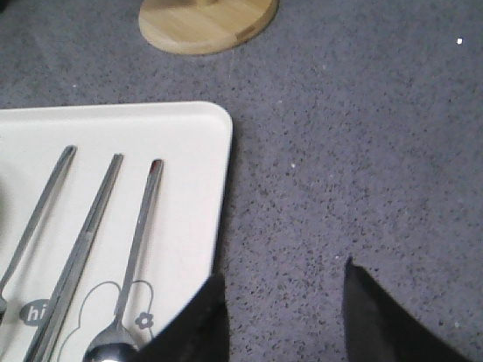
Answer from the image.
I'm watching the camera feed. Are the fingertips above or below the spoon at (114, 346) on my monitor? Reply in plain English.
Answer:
In the frame, the fingertips are above the spoon at (114, 346).
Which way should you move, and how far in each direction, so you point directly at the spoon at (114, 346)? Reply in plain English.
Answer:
3.9 inches to the left and 4.2 inches down in the tool frame.
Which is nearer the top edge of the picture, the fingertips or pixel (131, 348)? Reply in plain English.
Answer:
The fingertips are nearer the top of the picture than pixel (131, 348).
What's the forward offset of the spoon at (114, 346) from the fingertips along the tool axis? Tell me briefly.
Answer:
Close to 4.2 inches.
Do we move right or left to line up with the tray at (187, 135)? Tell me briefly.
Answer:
Left.
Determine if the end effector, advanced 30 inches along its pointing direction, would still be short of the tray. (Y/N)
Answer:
N
